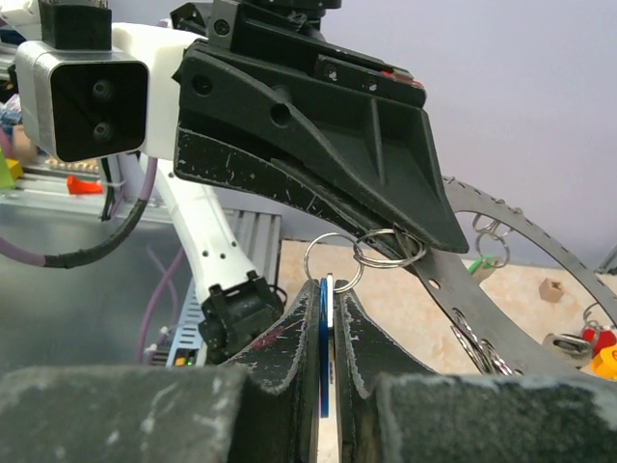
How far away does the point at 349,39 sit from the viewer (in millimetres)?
588

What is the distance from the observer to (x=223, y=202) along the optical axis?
80.1 centimetres

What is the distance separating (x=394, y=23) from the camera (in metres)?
0.571

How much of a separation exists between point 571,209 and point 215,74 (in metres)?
0.824

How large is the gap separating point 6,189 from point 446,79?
0.760 m

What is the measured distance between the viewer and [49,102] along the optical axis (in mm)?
158

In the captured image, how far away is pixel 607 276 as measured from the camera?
803 millimetres

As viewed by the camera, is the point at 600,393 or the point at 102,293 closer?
the point at 600,393

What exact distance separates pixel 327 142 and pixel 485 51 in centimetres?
55.2

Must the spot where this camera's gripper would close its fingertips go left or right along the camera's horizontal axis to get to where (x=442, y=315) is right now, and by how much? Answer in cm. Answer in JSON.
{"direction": "right", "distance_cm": 21.6}

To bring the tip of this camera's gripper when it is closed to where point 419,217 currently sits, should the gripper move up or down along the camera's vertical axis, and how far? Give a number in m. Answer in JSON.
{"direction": "up", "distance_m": 0.027}

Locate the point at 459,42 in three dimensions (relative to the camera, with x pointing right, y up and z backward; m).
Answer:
(0.217, 0.271, -0.583)

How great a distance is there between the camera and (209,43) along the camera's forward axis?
6.56 inches

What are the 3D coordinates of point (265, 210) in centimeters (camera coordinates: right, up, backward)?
(-8.0, 3.9, -80.6)

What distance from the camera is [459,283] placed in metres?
0.152

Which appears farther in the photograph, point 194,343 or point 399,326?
point 399,326

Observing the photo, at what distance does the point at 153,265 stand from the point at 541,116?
2.190ft

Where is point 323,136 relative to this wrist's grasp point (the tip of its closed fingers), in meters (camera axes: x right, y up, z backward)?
(-0.002, 0.057, -0.006)

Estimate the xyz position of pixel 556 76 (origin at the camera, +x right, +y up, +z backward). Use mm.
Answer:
(380, 237, -606)

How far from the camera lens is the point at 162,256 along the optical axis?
694 millimetres

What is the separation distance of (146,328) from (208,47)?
1.639ft

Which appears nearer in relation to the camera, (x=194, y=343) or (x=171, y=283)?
(x=194, y=343)

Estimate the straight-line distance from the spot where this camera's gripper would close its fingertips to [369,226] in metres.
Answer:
0.031

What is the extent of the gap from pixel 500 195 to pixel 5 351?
2.612 ft

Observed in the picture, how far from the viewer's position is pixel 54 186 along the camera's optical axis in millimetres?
779

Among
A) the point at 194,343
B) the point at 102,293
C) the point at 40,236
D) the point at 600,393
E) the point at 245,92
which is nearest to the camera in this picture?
the point at 600,393

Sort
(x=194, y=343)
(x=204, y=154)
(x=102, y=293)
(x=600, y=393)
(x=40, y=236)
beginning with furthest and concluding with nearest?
(x=40, y=236) > (x=102, y=293) > (x=194, y=343) > (x=204, y=154) > (x=600, y=393)
